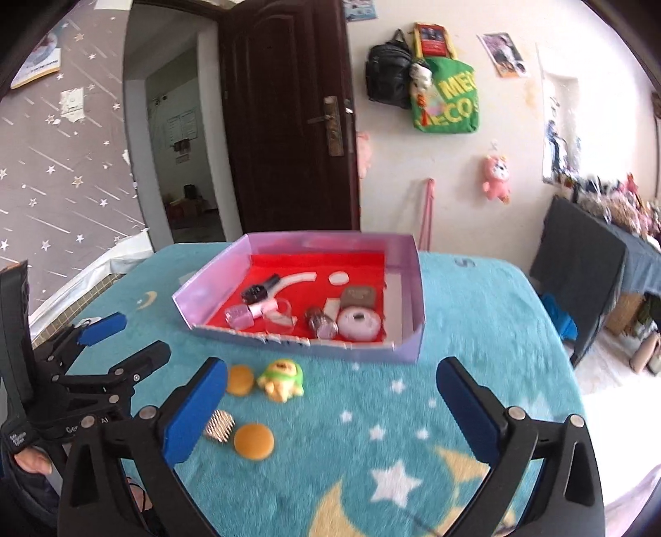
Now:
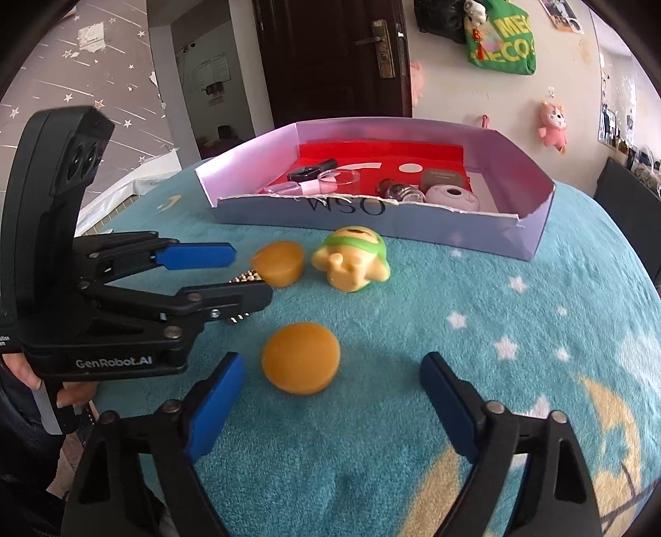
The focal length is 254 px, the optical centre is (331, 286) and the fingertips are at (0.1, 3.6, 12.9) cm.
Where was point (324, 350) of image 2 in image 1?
[265, 438]
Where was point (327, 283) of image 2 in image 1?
[267, 396]
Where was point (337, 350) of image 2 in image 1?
[272, 437]
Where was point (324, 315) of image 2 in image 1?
[267, 415]
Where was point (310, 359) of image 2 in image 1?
[258, 442]
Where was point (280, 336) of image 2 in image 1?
[242, 430]
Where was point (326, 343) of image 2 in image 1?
[266, 434]
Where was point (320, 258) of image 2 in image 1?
[262, 383]
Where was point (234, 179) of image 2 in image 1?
[202, 299]
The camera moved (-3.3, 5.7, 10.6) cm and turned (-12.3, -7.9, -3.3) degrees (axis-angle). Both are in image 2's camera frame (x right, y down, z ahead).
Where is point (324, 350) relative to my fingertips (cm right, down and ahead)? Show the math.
In image 1: (265, 438)
Lens distortion: too large to triangulate
Depth ≈ 11.3 cm
Right of the camera = (x - centre x) · depth / focal length = (324 - 331) · 11.3 / 254 = -0.3 cm
Down from the camera = (y - centre y) · depth / focal length = (350 - 286) · 11.3 / 254 = 2.8 cm
From the fingertips = (right, down, depth) - fingertips = (-0.3, 2.8, 11.3) - (0.1, 3.6, 12.9) = (-0.4, -0.8, -1.6) cm
Between the fingers? maybe
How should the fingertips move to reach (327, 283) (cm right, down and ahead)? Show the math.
In image 1: (267, 396)
Lens distortion: too large to triangulate
Depth ≈ 16.9 cm
Right of the camera = (x - centre x) · depth / focal length = (327 - 331) · 16.9 / 254 = -0.3 cm
Down from the camera = (y - centre y) · depth / focal length = (283 - 286) · 16.9 / 254 = -0.2 cm
From the fingertips = (right, down, depth) - fingertips = (-0.3, -0.2, 16.9) - (0.1, 3.6, 12.9) = (-0.4, -3.8, 4.0) cm
Between the fingers? no
